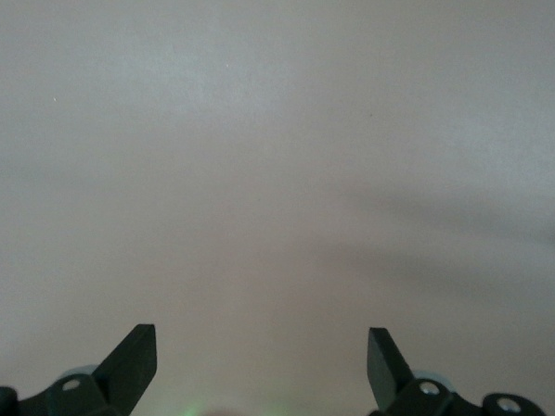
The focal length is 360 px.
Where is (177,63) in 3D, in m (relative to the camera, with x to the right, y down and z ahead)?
(-0.155, -0.225, 0.562)

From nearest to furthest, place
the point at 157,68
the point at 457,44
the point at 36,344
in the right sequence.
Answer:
the point at 457,44, the point at 157,68, the point at 36,344

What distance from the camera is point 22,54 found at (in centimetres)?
57.8

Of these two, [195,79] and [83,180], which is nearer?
[195,79]

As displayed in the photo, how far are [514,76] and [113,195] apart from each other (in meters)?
0.661

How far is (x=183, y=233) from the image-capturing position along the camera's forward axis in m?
0.618

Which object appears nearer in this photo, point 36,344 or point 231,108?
point 231,108

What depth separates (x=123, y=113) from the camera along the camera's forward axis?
58.5 centimetres

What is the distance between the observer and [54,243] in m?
0.642

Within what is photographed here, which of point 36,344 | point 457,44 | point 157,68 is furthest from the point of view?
point 36,344

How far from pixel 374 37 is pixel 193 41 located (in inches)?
10.76

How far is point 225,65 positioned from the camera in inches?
21.91

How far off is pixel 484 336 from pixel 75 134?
77.6cm

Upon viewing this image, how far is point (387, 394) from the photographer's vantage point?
0.394 feet

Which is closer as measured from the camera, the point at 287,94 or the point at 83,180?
the point at 287,94

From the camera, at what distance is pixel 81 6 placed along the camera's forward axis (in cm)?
55.6

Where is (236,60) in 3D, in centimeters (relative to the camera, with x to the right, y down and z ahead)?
(-6.3, -22.6, 55.4)

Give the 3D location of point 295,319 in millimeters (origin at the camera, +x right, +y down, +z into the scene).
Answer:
(32, 198, 634)

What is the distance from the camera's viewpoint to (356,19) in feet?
1.732

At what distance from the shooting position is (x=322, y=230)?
1.960ft

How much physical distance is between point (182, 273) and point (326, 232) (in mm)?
262

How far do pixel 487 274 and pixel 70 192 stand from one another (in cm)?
71.9

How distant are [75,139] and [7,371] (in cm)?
48.8
